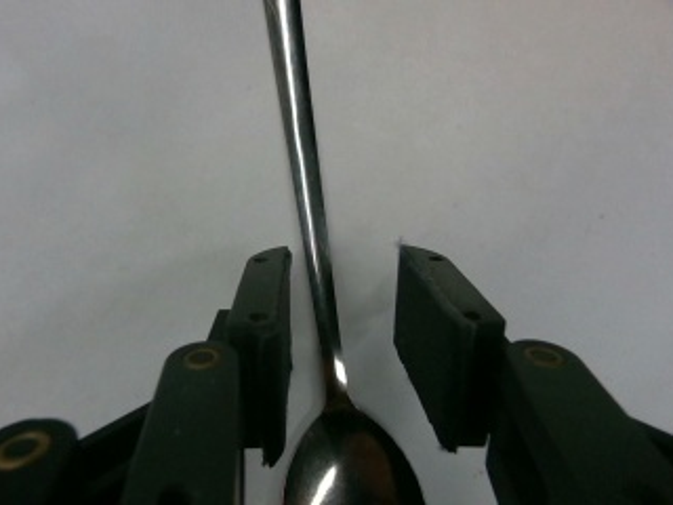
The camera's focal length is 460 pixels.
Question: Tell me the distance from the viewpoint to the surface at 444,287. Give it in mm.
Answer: about 84 mm

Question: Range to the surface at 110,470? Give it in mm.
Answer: about 61 mm

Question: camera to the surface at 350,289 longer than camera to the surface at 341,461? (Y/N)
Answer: Y

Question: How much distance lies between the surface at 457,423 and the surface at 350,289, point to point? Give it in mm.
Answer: about 51 mm

